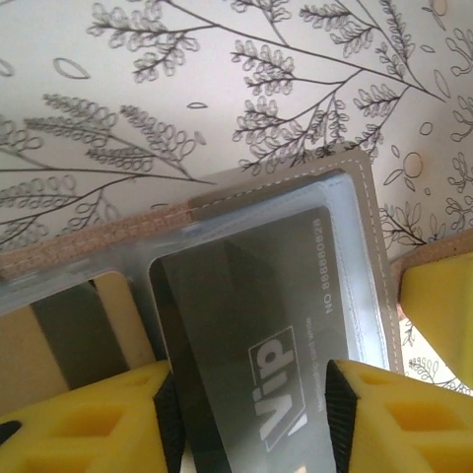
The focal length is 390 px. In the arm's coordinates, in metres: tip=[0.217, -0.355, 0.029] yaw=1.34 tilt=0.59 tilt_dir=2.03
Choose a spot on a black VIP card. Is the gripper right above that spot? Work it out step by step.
Black VIP card: at (250, 312)
Going straight down, the gripper lands at: (253, 375)
Offset right in the image ≈ -0.001 m
Offset up in the image ≈ 0.016 m
Image right, in the arm's axes = (cos(yaw), sin(yaw)) = (cos(1.34), sin(1.34)) = (0.229, 0.973)
Image up, in the arm's axes = (-sin(yaw), cos(yaw)) = (-0.973, 0.229)
Move = offset right × image right + offset up × image up = -0.001 × (0.229, 0.973) + 0.016 × (-0.973, 0.229) = (-0.016, 0.003) m
Target = tip + move = (0.217, -0.355) + (-0.016, 0.003) = (0.201, -0.352) m
Length of the move = √((-0.016)² + 0.003²) = 0.016 m
Lined up (within 0.02 m)? 0.016 < 0.02, so yes
